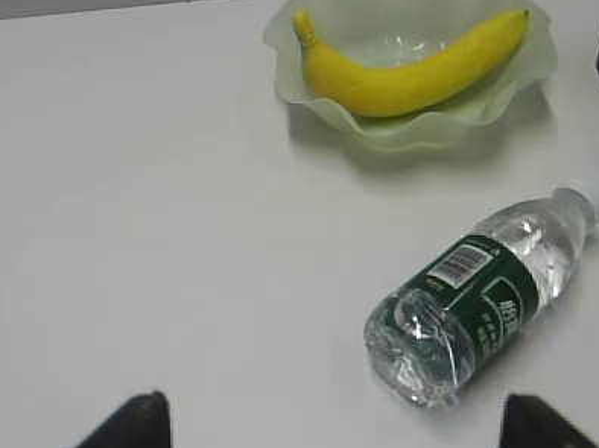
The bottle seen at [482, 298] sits 0.373 m from the camera.
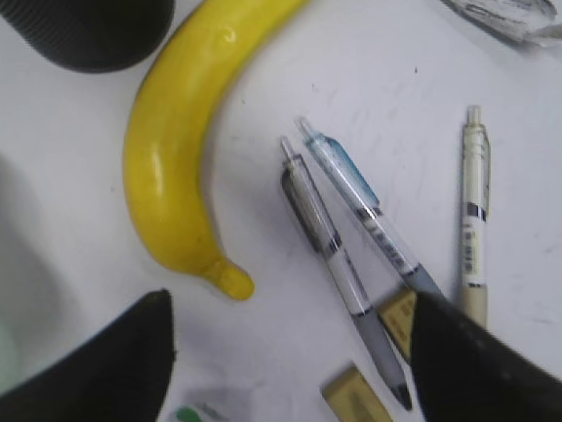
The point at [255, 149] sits 0.240 m from the camera.
